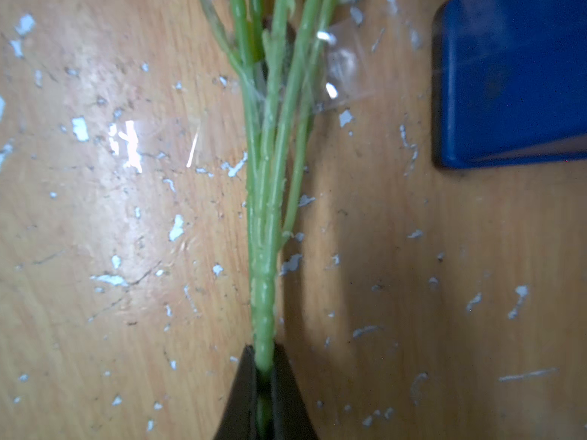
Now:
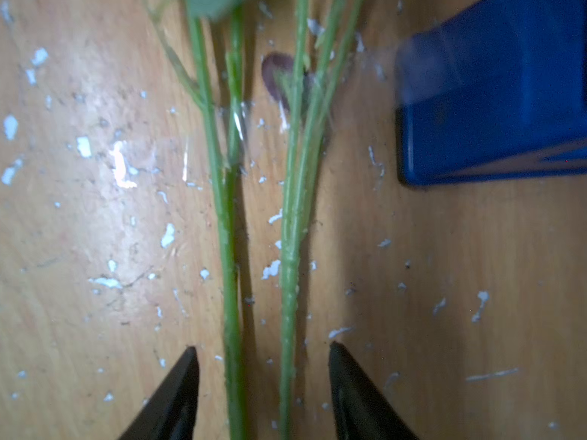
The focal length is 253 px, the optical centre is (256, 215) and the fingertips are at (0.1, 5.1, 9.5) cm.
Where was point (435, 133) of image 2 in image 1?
[485, 108]
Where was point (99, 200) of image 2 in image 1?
[99, 189]
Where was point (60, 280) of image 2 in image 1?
[60, 278]
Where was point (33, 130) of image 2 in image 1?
[22, 110]
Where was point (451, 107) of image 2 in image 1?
[507, 75]
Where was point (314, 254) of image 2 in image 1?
[337, 247]
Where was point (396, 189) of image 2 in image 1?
[430, 174]
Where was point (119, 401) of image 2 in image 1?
[128, 405]
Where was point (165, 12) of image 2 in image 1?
out of view
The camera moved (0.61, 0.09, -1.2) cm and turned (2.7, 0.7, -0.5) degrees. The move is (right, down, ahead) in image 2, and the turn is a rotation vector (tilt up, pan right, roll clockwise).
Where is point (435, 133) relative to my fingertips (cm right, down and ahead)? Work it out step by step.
In image 1: (485, 108)
Lens distortion: small
Corrected for the turn = (485, 108) rotated by (-2.7, -0.7, 0.5) degrees = (476, 125)
Parallax in x = 476 − 435 = 41 px
Pixels from centre = 476 − 256 = 220 px
Depth = (focal length × move right − pixels from centre × move ahead) ÷ parallax = (253 × 0.61 − 220 × (-1.2)) ÷ 41 = (154.33 − (-264)) ÷ 41 = 418.33 ÷ 41 = 10.2 cm
Right of the camera ≈ 7.2 cm
Down from the camera ≈ -3.1 cm
Offset = (right, down, depth) − fingertips = (7.2, -3.1, 10.2) − (0.1, 5.1, 9.5) = (7.1, -8.2, 0.7) cm
Would the fingertips close on that exact spot? no
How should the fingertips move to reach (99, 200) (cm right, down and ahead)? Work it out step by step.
In image 1: (99, 189)
Lens distortion: small
Corrected for the turn = (99, 189) rotated by (-2.7, -0.7, 0.5) degrees = (95, 199)
Parallax in x = 95 − 99 = -4 px, too small to triangulate
Depth ≈ 11.2 cm
Right of the camera = (x − centre x) × depth ÷ focal length = (99 − 256) × 11.2 ÷ 253 = -7.0 cm
Down from the camera = (y − centre y) × depth ÷ focal length = (200 − 215) × 11.2 ÷ 253 = -0.7 cm
Offset = (right, down, depth) − fingertips = (-7.0, -0.7, 11.2) − (0.1, 5.1, 9.5) = (-7.1, -5.8, 1.7) cm
Would the fingertips close on that exact spot? no
